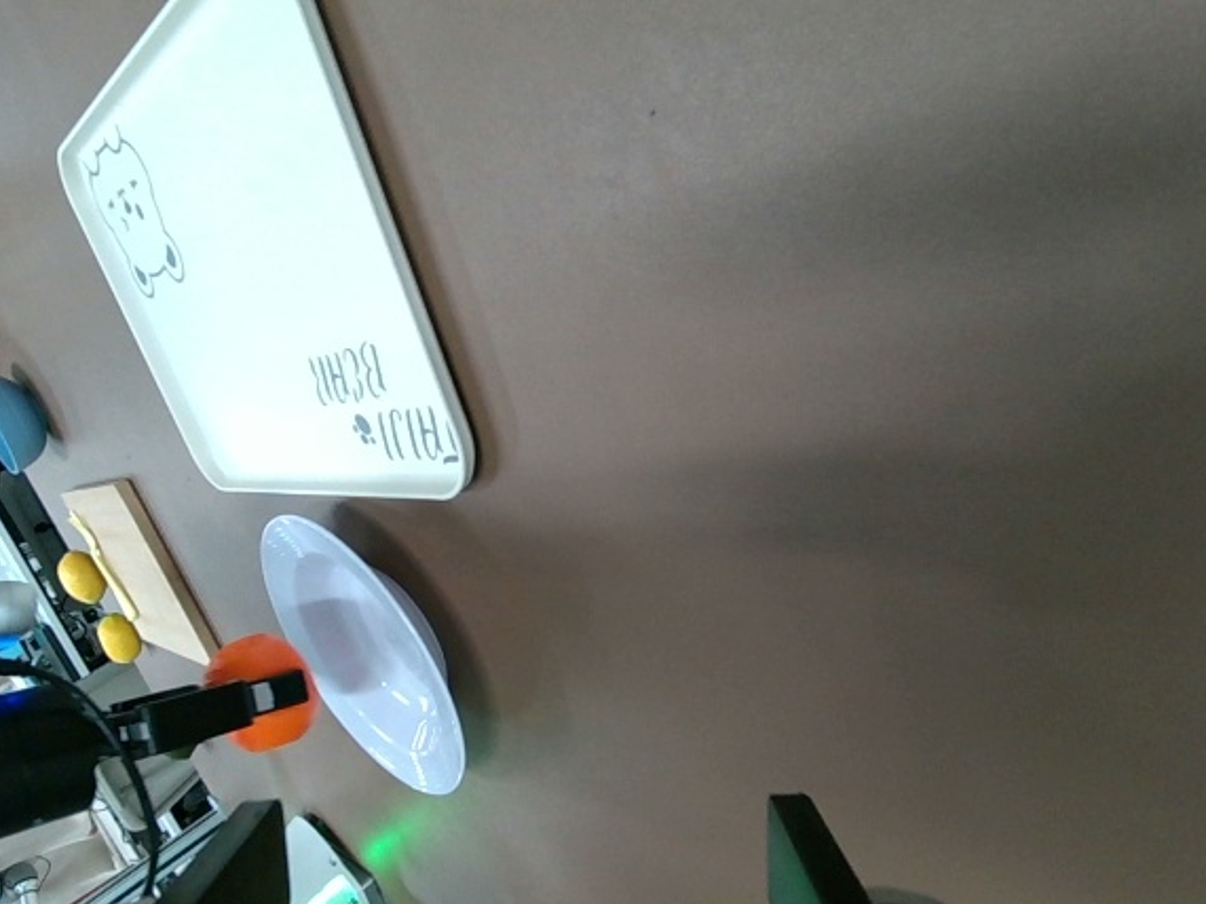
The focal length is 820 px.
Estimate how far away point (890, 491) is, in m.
0.258
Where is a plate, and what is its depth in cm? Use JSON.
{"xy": [364, 638], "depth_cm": 59.8}
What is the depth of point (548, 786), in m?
0.514
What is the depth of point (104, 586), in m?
1.207
